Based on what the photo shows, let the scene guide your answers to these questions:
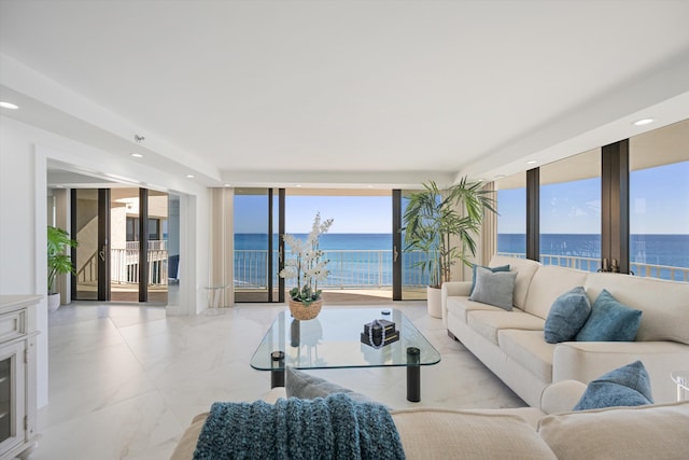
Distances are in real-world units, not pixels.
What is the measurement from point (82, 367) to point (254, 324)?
1.95 m

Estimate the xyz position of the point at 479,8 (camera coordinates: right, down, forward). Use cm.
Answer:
(63, -104, 147)

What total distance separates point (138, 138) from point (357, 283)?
5.54 m

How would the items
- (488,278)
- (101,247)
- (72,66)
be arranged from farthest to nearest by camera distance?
1. (101,247)
2. (488,278)
3. (72,66)

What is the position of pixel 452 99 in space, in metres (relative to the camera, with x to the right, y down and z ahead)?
(0.86, -1.03, 2.49)

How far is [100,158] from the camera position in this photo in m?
3.16

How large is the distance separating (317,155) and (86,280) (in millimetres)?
5496

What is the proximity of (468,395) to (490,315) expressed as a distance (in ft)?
2.86

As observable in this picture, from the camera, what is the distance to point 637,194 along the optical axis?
3088 mm

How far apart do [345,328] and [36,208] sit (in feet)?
8.95

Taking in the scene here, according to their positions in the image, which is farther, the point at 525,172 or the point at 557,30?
the point at 525,172

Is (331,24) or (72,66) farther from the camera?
(72,66)

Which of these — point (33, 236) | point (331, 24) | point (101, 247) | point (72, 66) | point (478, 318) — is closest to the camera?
point (331, 24)

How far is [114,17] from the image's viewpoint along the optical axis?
1.51 meters

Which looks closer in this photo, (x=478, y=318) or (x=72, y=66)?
(x=72, y=66)

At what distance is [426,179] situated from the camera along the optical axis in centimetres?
554

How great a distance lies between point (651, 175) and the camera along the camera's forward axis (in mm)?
3006

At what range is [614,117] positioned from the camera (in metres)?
2.44

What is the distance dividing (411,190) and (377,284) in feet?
8.53

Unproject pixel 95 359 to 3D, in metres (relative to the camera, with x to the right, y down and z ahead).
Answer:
(-2.64, 1.37, 3.33)

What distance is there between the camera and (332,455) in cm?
56

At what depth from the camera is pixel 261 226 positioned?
5953mm

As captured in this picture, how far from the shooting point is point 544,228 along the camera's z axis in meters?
4.33
